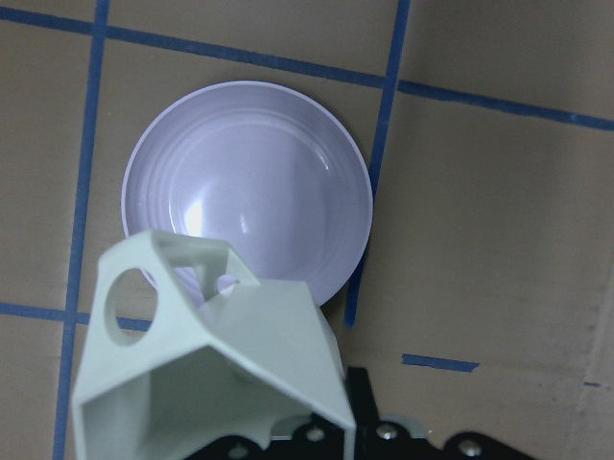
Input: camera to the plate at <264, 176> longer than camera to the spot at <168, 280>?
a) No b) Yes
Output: b)
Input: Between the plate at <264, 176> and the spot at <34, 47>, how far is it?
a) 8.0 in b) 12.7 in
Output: a)
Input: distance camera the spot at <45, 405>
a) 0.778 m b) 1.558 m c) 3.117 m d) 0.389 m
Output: d)
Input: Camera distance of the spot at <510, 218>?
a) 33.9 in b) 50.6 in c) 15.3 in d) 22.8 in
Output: c)
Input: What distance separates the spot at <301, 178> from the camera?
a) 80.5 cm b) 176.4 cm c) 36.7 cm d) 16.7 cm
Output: c)
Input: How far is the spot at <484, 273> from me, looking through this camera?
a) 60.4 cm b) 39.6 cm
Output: b)
